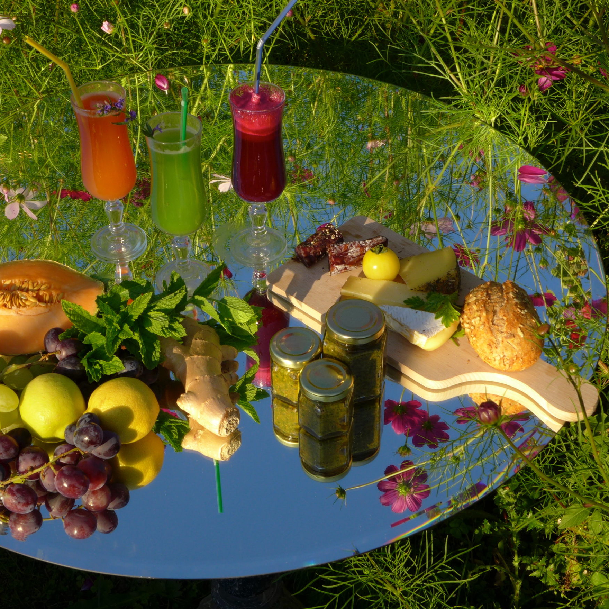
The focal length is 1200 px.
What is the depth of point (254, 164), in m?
1.201
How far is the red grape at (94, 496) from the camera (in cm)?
101.9
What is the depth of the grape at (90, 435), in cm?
99.1
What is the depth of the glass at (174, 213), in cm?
119.1
